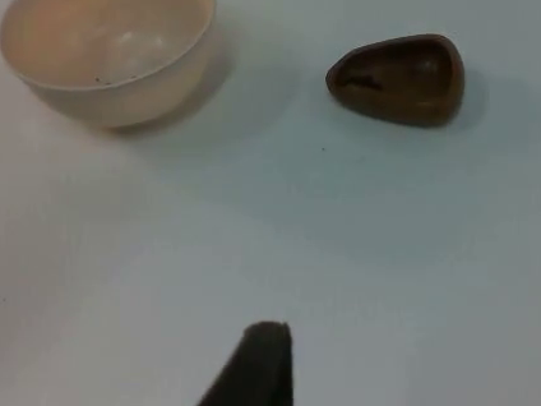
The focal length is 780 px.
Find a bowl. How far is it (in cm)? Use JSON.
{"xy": [103, 37], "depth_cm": 59.0}
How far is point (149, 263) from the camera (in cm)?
47.1
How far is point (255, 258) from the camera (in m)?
0.467
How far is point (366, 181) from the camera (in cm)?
50.0
